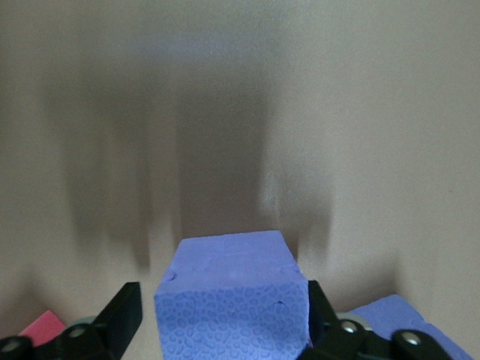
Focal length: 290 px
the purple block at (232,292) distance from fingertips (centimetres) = 5.7
